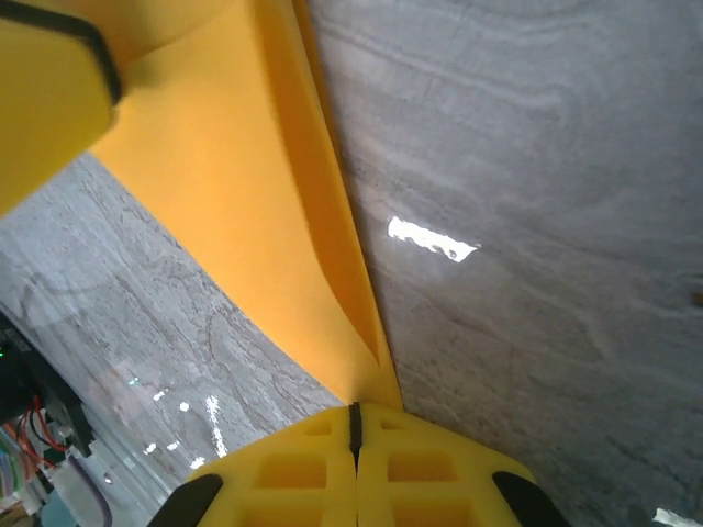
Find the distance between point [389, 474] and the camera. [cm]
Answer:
6.9 centimeters.
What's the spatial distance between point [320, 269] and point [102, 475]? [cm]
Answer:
39.9 centimeters.
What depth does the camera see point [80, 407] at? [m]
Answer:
0.321 meters.
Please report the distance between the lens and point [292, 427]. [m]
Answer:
0.079 meters.
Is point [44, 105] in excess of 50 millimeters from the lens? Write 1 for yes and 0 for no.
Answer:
1
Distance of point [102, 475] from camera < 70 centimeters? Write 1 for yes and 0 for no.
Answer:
1
